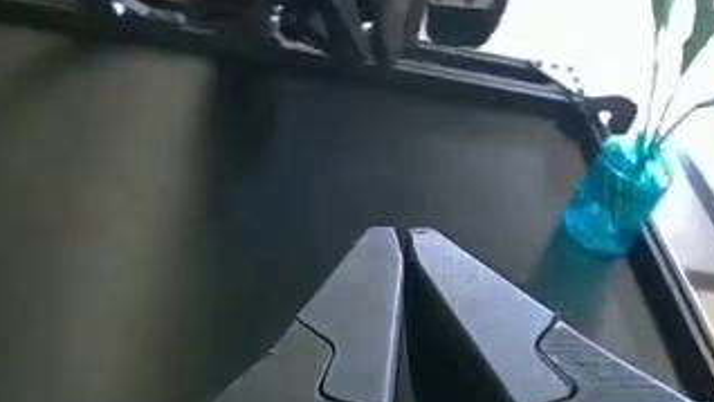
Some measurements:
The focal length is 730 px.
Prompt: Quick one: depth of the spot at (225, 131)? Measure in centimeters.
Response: 63.3 cm.

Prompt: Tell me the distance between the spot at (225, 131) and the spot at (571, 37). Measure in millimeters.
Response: It comes to 2379 mm.

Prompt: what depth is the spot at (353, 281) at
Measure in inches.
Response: Depth: 3.4 in.

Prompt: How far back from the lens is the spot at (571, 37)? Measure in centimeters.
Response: About 274.8 cm from the camera.

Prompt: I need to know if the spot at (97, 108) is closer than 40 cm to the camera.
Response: no

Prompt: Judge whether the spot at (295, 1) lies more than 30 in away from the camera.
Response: no

